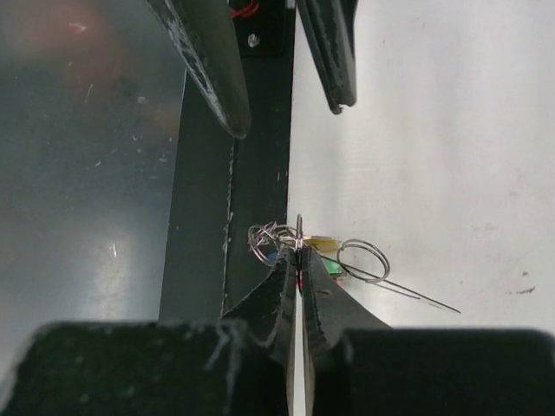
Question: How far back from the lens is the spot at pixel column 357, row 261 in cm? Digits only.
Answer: 37.1

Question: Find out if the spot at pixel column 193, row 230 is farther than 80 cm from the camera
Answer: No

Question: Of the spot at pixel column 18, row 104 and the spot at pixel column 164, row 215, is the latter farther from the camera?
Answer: No

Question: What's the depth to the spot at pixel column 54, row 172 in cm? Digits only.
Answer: 45.4

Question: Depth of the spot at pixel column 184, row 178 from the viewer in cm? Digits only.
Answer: 42.2

